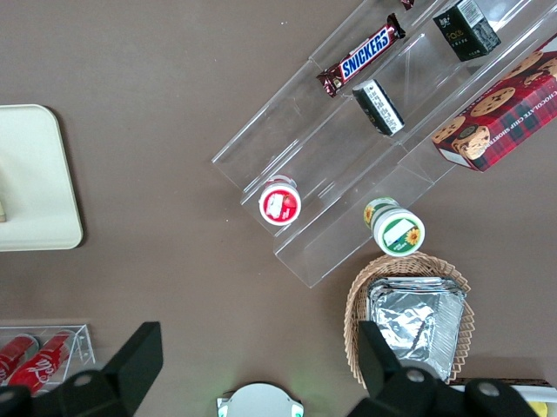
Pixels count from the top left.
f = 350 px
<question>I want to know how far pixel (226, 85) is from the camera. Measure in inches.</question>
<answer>21.9 inches</answer>
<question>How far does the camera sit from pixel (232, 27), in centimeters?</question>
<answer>53.3 centimeters</answer>
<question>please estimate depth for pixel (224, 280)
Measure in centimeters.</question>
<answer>65.3 centimeters</answer>
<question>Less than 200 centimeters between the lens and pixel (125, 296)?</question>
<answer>yes</answer>
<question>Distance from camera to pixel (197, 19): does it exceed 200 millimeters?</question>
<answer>yes</answer>
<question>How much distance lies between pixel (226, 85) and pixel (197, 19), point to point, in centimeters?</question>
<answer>10.2 centimeters</answer>
